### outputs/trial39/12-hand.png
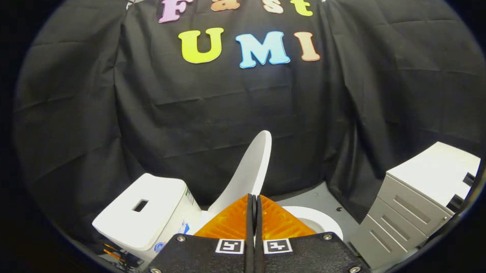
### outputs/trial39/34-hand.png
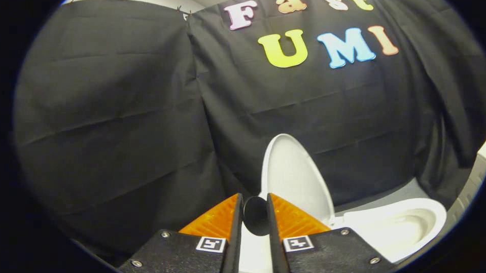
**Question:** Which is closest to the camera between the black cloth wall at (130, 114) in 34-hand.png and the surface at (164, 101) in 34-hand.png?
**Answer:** The black cloth wall at (130, 114) in 34-hand.png

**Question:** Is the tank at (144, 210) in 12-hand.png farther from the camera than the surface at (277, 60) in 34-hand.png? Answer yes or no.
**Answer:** No

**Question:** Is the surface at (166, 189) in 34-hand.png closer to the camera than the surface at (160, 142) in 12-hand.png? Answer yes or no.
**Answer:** Yes

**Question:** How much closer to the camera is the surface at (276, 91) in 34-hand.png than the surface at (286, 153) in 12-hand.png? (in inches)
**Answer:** 7 in

